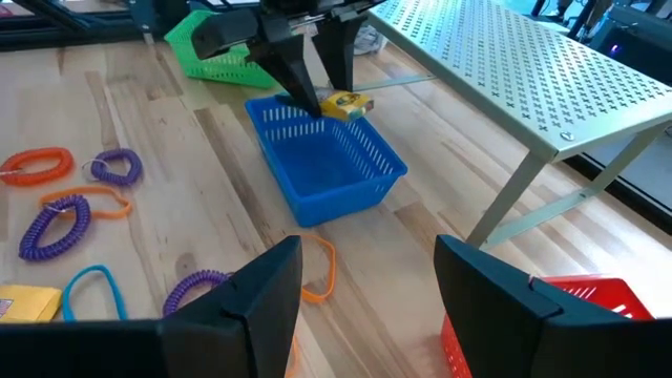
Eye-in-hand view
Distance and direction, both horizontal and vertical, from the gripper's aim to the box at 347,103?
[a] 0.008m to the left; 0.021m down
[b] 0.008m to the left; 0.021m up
b
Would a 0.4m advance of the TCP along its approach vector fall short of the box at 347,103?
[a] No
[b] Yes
a
